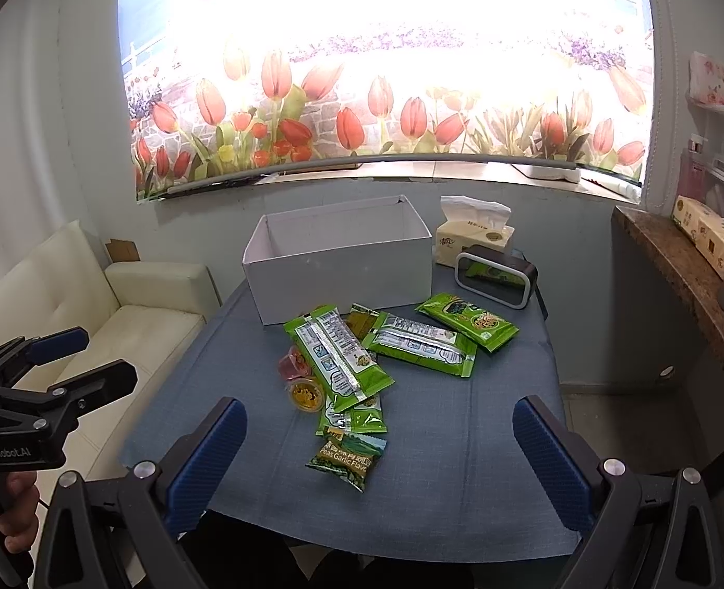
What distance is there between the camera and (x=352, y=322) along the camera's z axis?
0.481m

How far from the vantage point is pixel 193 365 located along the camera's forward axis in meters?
0.458

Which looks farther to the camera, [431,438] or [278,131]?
[278,131]

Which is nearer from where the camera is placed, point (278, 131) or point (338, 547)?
point (338, 547)

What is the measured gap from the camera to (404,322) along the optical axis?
1.498 feet

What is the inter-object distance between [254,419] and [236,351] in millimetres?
141

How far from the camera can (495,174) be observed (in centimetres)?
70.5

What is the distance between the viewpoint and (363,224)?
2.142ft

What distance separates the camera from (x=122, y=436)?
648 mm

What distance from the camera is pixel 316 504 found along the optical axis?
277mm

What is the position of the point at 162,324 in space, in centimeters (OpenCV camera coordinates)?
(-72.4, 9.9, 99.7)

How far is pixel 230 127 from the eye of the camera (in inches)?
27.15

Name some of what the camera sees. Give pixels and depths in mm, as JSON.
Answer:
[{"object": "black framed clock", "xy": [495, 277], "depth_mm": 492}, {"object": "tissue box", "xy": [474, 241], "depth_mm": 545}, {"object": "open white box", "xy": [338, 260], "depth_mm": 470}, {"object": "small pea packet", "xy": [346, 460], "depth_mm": 288}, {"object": "orange jelly cup", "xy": [305, 396], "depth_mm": 371}]

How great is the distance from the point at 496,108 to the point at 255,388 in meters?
0.709

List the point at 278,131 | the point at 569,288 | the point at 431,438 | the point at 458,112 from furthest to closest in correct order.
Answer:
the point at 569,288
the point at 278,131
the point at 458,112
the point at 431,438

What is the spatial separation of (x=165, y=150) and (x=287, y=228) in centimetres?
52.9

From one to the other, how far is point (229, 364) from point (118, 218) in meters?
1.098

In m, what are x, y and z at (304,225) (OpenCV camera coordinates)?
(-0.118, -0.142, 0.640)
